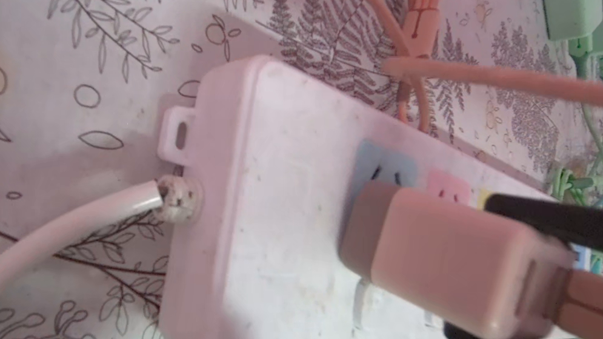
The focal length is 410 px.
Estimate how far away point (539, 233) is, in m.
0.091
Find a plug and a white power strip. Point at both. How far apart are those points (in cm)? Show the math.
Plug: pixel (461, 260), depth ≈ 9.2 cm
White power strip: pixel (283, 146), depth ≈ 10.6 cm
Gap in the image plane ≈ 4.6 cm
Depth gap = 10.6 − 9.2 = 1.4 cm
Total distance = √(gap in the image plane² + depth gap²) = √(4.6² + 1.4²) = 4.8 cm
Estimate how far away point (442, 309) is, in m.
0.093
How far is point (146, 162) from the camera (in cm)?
11.7
